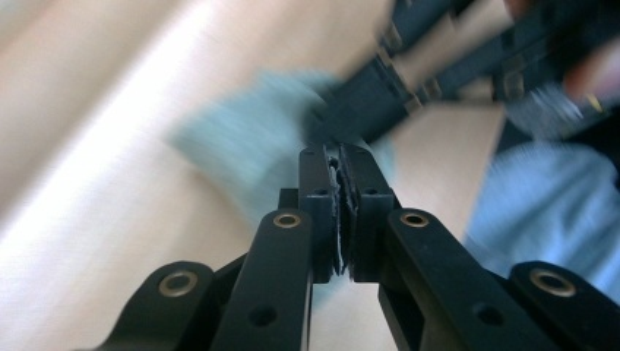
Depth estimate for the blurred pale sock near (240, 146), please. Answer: 12.2 cm.
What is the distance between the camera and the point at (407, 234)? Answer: 6.7 cm.
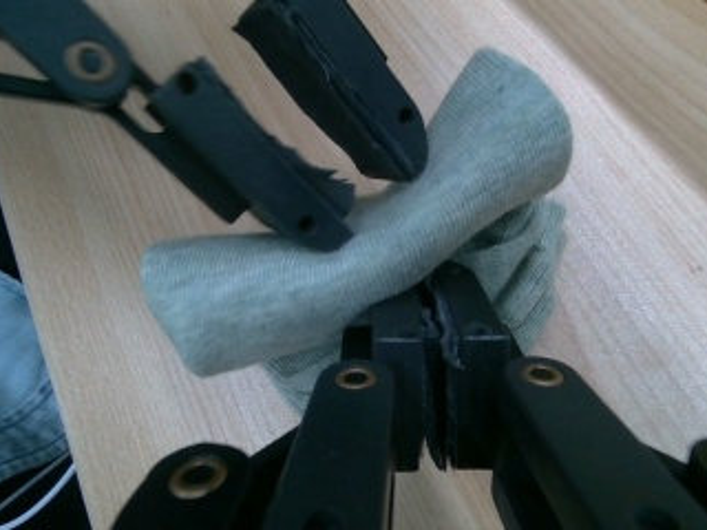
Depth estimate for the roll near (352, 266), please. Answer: 7.2 cm.
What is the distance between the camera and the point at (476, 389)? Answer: 6.1 cm.
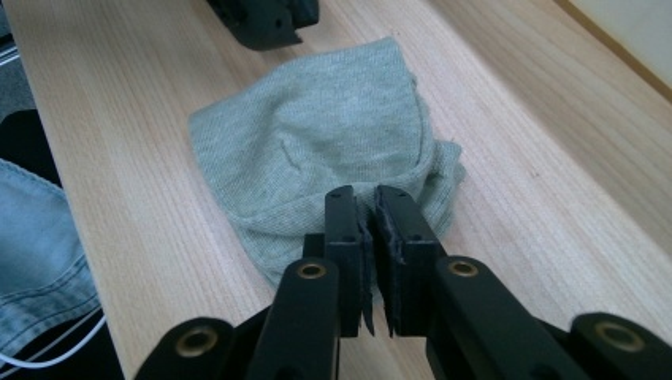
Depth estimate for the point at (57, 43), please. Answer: 16.6 cm.
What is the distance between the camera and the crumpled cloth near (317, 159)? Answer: 10.6 cm.
